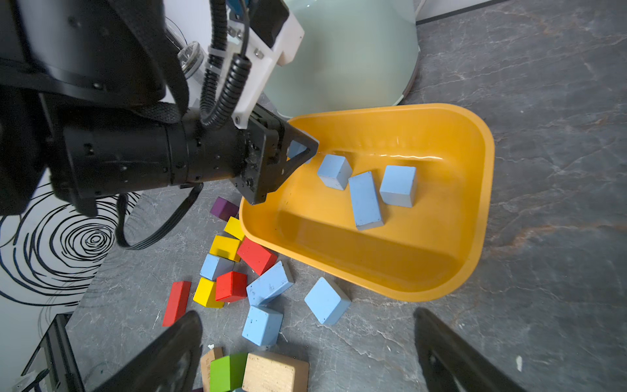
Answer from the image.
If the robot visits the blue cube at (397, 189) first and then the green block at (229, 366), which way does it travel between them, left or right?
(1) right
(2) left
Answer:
(2) left
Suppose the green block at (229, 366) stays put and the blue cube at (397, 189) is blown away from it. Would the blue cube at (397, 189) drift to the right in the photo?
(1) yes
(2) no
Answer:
(1) yes
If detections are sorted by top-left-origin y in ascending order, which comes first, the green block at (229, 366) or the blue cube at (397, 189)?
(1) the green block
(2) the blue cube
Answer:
(2) the blue cube
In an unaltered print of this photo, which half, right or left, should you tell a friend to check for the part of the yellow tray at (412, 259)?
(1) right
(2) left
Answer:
(1) right
